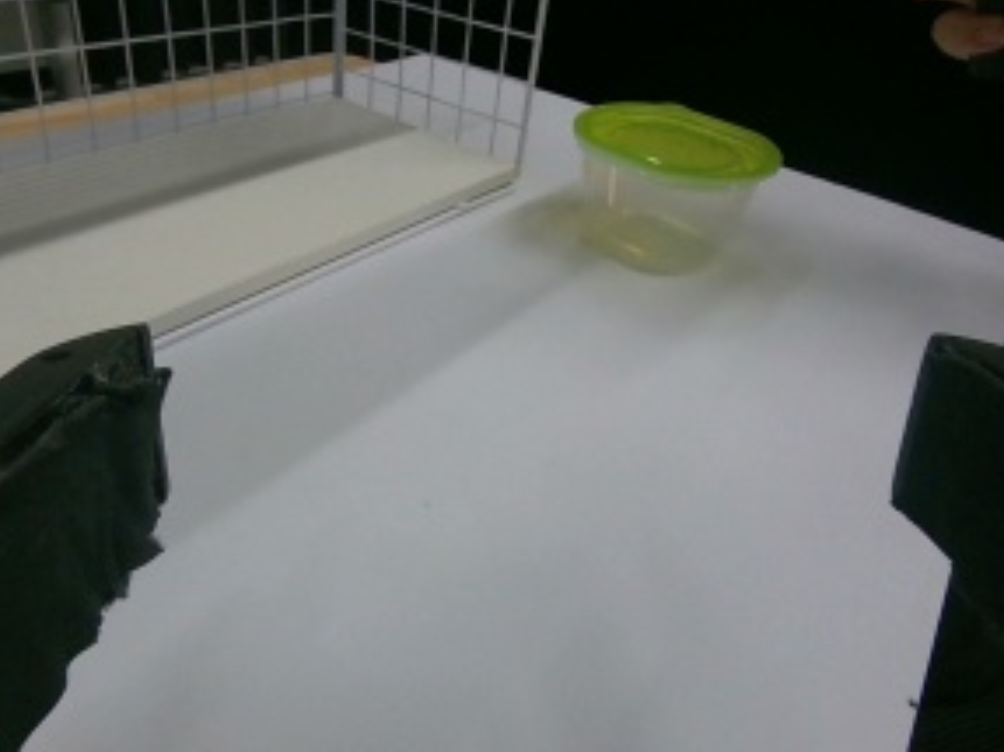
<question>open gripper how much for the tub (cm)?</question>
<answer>Around 8.4 centimetres.</answer>
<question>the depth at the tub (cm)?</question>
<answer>Around 35.3 centimetres.</answer>
